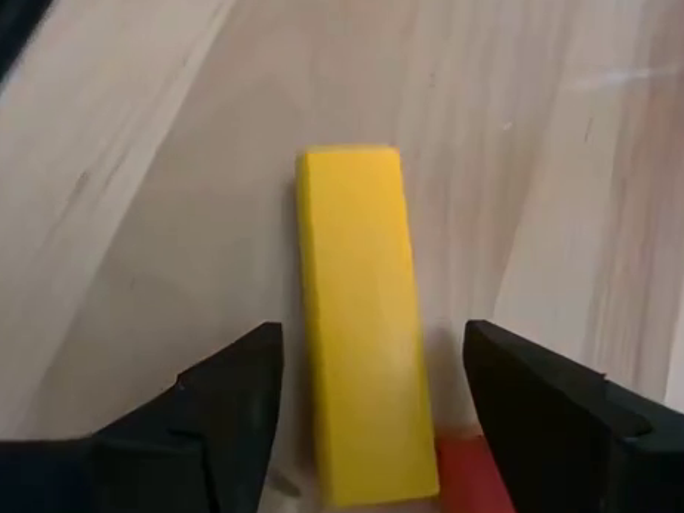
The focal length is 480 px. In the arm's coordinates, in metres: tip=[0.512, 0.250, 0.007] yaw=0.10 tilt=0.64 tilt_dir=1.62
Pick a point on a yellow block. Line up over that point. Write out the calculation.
Yellow block: at (363, 327)
Going straight down, the gripper lands at: (376, 336)
Offset right in the image ≈ -0.004 m
Offset up in the image ≈ 0.000 m
Image right, in the arm's axes = (cos(yaw), sin(yaw)) = (cos(0.10), sin(0.10)) = (0.995, 0.100)
Image up, in the arm's axes = (-sin(yaw), cos(yaw)) = (-0.100, 0.995)
Move = offset right · image right + offset up · image up = -0.004 · (0.995, 0.100) + 0.000 · (-0.100, 0.995) = (-0.004, 0.000) m
New position = tip + move = (0.512, 0.250) + (-0.004, 0.000) = (0.508, 0.250) m
Distance to move = √((-0.004)² + 0.000²) = 0.004 m
Lined up before the move (within 0.02 m)? 0.004 < 0.02, so yes
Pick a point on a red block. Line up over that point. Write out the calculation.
Red block: at (474, 476)
Going straight down, the gripper lands at: (376, 336)
Offset right in the image ≈ 0.019 m
Offset up in the image ≈ -0.030 m
Image right, in the arm's axes = (cos(yaw), sin(yaw)) = (cos(0.10), sin(0.10)) = (0.995, 0.100)
Image up, in the arm's axes = (-sin(yaw), cos(yaw)) = (-0.100, 0.995)
Move = offset right · image right + offset up · image up = 0.019 · (0.995, 0.100) + (-0.030) · (-0.100, 0.995) = (0.022, -0.028) m
New position = tip + move = (0.512, 0.250) + (0.022, -0.028) = (0.534, 0.222) m
Distance to move = √(0.022² + (-0.028)²) = 0.036 m
Lined up before the move (within 0.02 m)? 0.036 ≥ 0.02, so no
